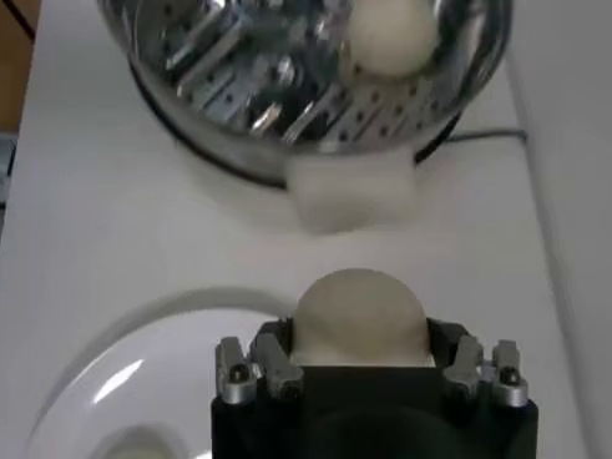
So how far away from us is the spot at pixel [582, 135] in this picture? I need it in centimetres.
41.8 centimetres
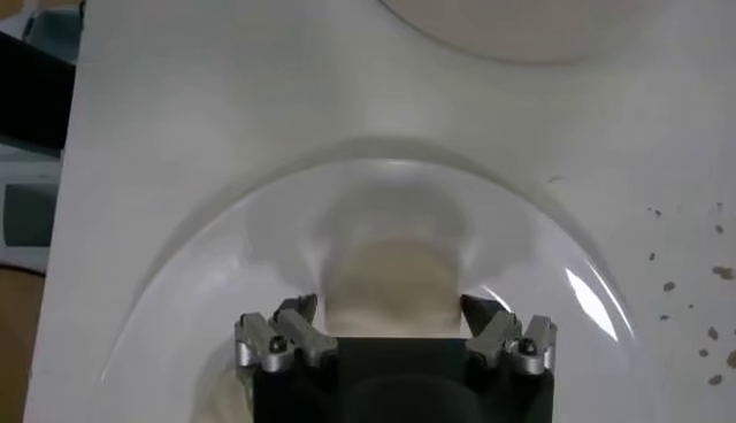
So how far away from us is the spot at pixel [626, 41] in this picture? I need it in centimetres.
27.7 centimetres
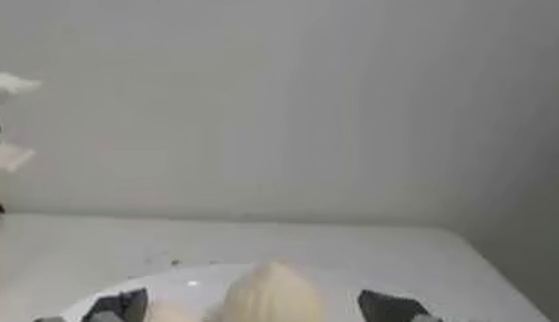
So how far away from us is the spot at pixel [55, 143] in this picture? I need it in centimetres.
71.1 centimetres
